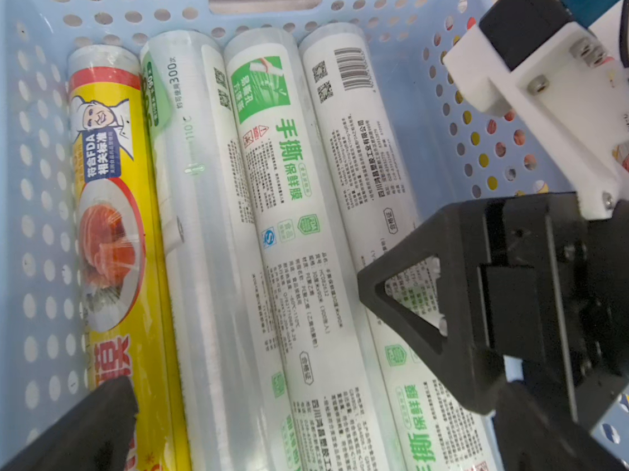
Relative to my fingers, the perforated basket located at (x=4, y=150) is on my left.
To be level with the perforated basket located at (x=4, y=150), the gripper must still advance 74 mm.
The vertical component of the perforated basket located at (x=4, y=150)'s offset from the gripper axis, in the wrist image, is 35 mm up.
